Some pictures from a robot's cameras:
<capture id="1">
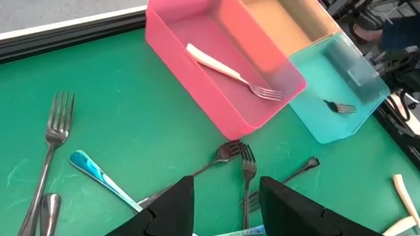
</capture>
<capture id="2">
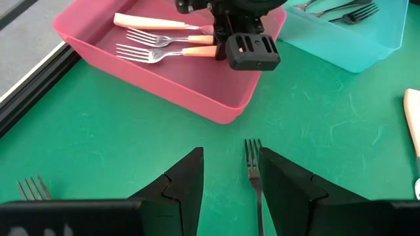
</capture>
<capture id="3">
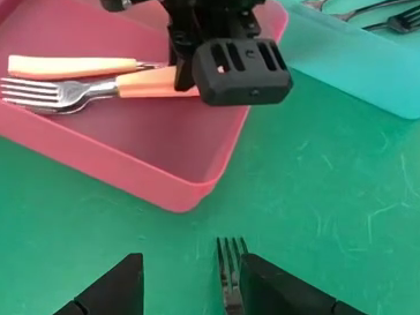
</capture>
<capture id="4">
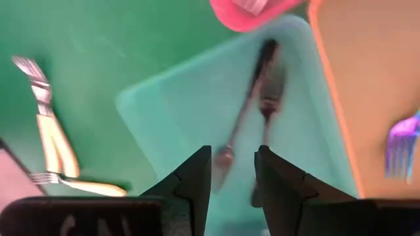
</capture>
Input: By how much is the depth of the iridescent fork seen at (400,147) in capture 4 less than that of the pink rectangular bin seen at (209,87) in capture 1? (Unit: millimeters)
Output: 146
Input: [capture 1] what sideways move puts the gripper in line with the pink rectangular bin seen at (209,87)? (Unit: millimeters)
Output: 3 left
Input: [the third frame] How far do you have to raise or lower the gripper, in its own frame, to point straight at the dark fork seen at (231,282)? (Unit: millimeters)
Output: 88 down
